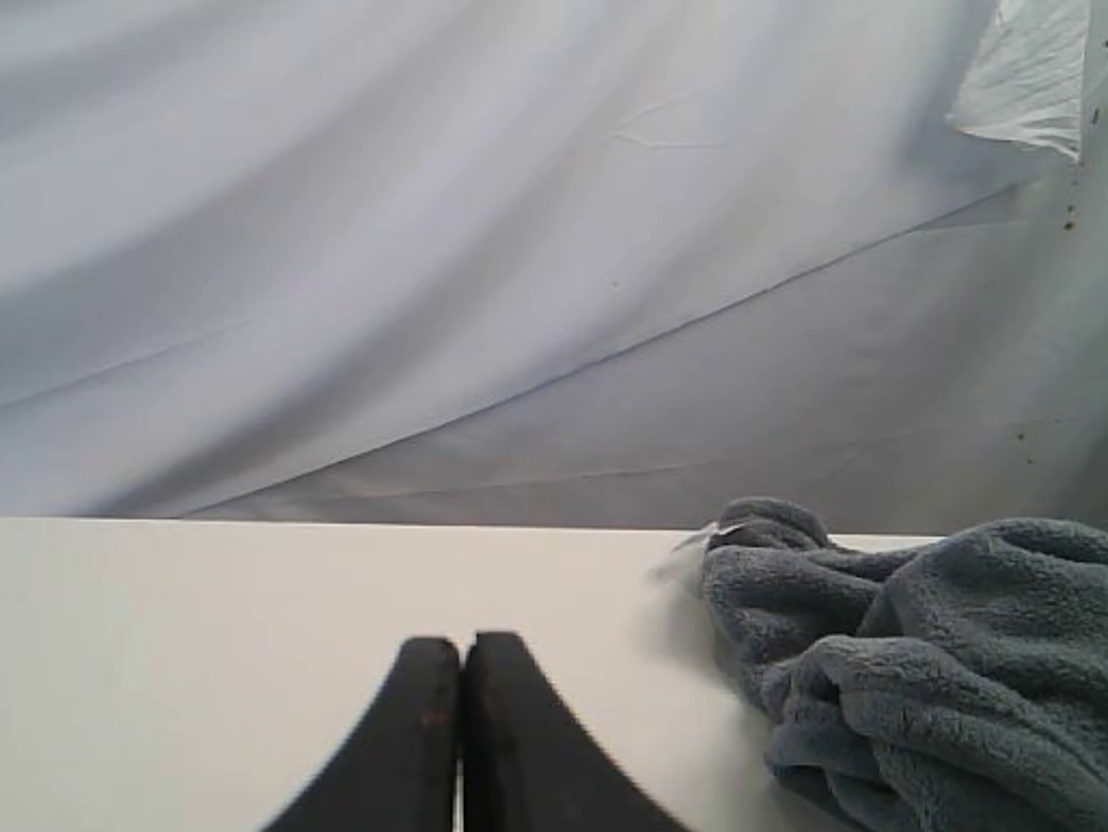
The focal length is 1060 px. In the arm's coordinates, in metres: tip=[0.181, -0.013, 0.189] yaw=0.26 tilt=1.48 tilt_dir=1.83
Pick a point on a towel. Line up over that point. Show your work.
Towel: pixel (956, 714)
Going straight down, the gripper lands: below the image
Offset right in the image ≈ 0.110 m
Offset up in the image ≈ 0.096 m
Image right, in the arm's axes = (cos(yaw), sin(yaw)) = (cos(0.26), sin(0.26)) = (0.966, 0.257)
Image up, in the arm's axes = (-sin(yaw), cos(yaw)) = (-0.257, 0.966)
Move = offset right × image right + offset up × image up = 0.110 × (0.966, 0.257) + 0.096 × (-0.257, 0.966) = (0.082, 0.121) m
Goal = tip + move = (0.181, -0.013) + (0.082, 0.121) = (0.263, 0.108) m
Distance to move = √(0.082² + 0.121²) = 0.146 m
Lined up already (within 0.02 m)? 0.146 ≥ 0.02, so no
